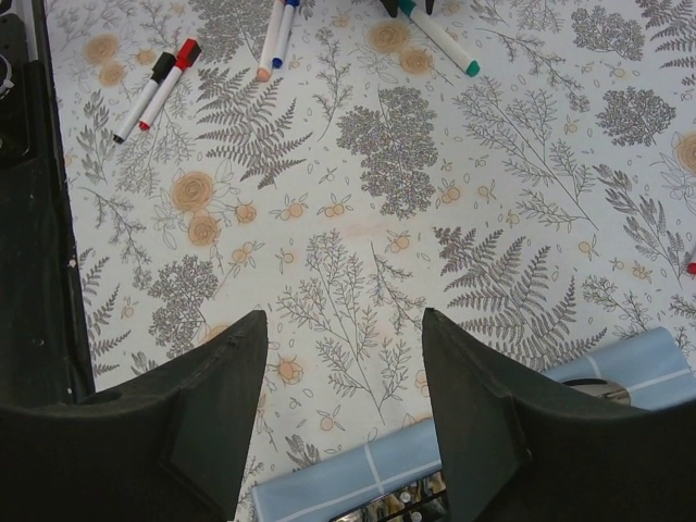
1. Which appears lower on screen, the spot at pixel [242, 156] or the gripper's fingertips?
The gripper's fingertips
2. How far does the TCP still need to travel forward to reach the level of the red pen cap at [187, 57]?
Roughly 34.2 centimetres
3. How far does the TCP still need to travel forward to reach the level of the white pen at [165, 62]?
Roughly 33.9 centimetres
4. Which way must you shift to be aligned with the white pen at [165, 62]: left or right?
Left
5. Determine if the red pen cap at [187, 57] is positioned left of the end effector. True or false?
True
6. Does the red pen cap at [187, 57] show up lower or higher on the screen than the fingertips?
Higher
